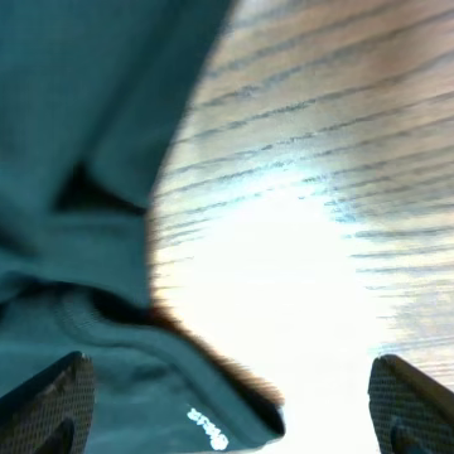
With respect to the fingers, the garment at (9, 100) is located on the left.
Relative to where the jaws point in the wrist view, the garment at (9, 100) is fifty-two millimetres up.
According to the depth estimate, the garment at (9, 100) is one hundred forty millimetres from the camera.
